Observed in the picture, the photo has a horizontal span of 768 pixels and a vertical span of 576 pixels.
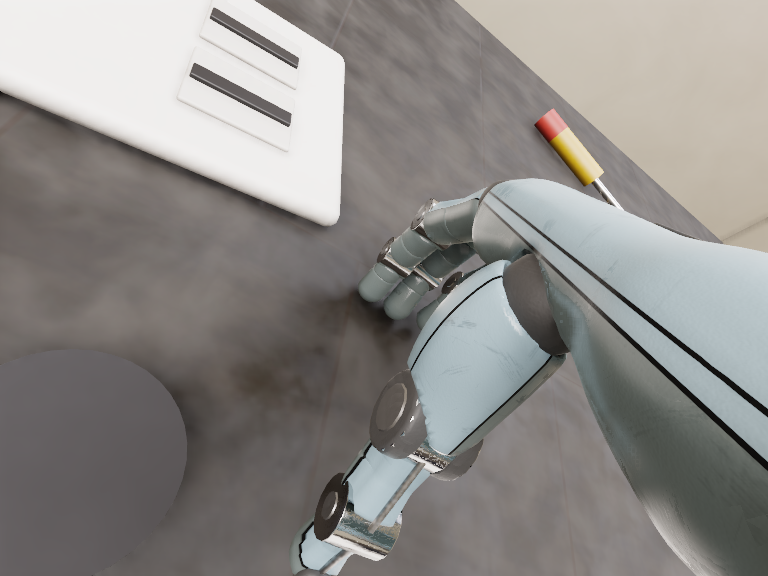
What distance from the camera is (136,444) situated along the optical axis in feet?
0.440

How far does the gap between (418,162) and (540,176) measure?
18.9 cm

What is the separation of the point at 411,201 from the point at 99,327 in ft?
0.691

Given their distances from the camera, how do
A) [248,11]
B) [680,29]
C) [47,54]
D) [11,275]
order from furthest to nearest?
1. [680,29]
2. [248,11]
3. [47,54]
4. [11,275]

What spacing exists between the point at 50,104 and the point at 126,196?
0.147ft

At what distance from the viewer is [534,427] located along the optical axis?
0.285 meters

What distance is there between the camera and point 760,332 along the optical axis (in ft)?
0.186

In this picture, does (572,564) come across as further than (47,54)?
Yes

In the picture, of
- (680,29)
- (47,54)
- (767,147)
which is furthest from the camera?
(767,147)

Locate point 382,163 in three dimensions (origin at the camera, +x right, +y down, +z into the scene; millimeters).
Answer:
(-1, -86, 326)

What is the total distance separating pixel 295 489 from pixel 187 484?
4.1 centimetres

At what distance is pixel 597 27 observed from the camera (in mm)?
1868

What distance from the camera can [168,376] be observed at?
0.175 meters

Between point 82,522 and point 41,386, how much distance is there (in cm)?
3.8

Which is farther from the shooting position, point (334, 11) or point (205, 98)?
point (334, 11)

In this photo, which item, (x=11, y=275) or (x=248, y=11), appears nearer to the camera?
(x=11, y=275)

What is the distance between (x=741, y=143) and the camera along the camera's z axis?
216.1 centimetres

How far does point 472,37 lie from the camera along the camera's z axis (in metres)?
0.574

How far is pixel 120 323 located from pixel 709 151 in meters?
2.685

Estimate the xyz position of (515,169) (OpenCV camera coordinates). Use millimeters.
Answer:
(128, -115, 457)

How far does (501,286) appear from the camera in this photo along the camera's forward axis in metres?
0.106

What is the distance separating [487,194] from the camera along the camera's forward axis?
148mm

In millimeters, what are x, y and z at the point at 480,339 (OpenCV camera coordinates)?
(22, 12, 106)
